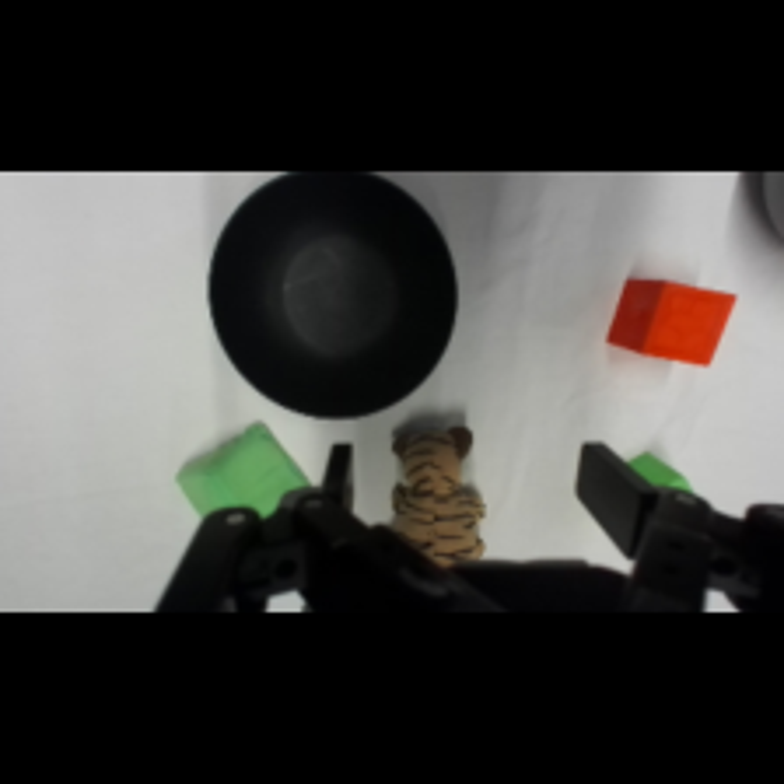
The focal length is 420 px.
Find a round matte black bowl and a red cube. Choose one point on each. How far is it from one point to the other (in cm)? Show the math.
Round matte black bowl: pixel (334, 295), depth ≈ 35.7 cm
Red cube: pixel (659, 320), depth ≈ 31.6 cm
Gap across the image ≈ 25.0 cm
Depth gap = 35.7 − 31.6 = 4.1 cm
Total distance = √(gap across the image² + depth gap²) = √(25.0² + 4.1²) = 25.3 cm
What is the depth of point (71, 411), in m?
0.384
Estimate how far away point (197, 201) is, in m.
0.339
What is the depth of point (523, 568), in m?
0.087
